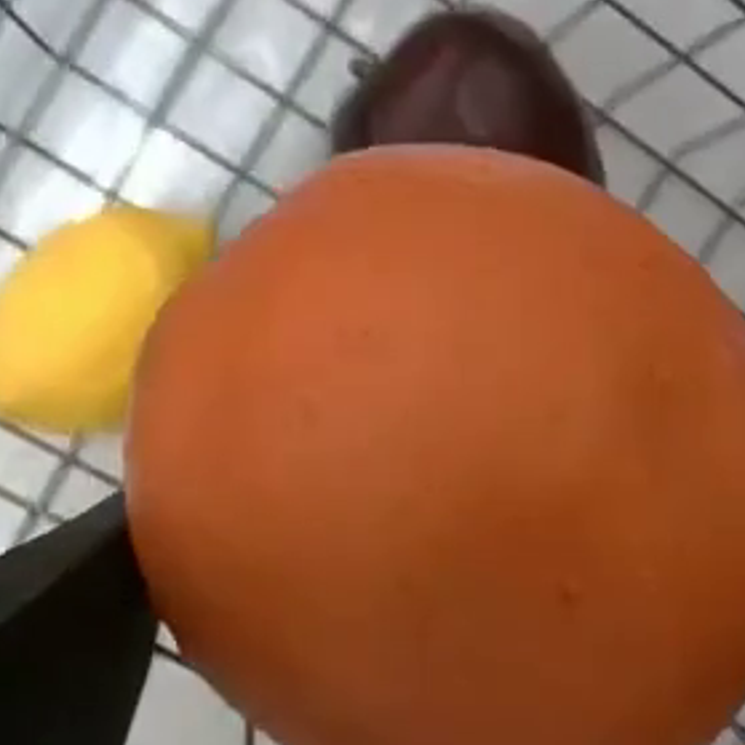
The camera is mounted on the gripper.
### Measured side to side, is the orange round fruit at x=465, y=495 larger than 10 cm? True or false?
false

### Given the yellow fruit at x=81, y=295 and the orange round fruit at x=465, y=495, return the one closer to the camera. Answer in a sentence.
Of the orange round fruit at x=465, y=495 and the yellow fruit at x=81, y=295, the one nearer the lens is the orange round fruit.

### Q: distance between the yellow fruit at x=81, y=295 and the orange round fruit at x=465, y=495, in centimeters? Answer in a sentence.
In the real scene, the yellow fruit at x=81, y=295 and the orange round fruit at x=465, y=495 are separated by 16.2 cm, point to point.

